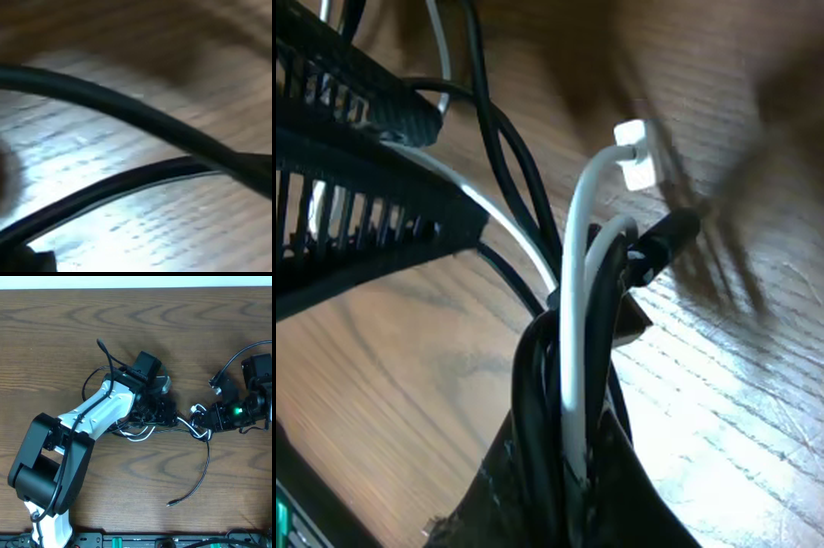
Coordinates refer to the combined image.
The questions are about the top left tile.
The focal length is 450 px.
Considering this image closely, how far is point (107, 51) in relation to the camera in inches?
4.20

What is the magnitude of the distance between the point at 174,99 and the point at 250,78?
2.4cm

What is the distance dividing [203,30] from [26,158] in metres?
0.05

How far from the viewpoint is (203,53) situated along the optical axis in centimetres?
11.6

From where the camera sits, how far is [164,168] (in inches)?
4.63

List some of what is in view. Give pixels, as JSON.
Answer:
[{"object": "black cord", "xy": [202, 160]}]

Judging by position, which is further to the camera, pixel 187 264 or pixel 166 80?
pixel 187 264

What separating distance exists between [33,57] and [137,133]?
0.03m

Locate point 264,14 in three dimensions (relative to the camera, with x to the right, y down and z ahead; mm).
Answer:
(35, -33, 119)

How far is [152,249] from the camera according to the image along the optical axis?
0.446ft

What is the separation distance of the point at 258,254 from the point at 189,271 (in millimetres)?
28

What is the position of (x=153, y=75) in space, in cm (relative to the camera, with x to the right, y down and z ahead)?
(0.5, -1.5, 11.3)

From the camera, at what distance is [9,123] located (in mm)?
105

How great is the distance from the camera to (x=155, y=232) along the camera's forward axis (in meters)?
0.13

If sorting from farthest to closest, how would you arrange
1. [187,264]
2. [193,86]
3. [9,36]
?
[187,264] > [193,86] > [9,36]

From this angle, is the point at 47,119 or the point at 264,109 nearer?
the point at 47,119

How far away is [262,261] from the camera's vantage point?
0.520ft

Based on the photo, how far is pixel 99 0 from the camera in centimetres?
10.1
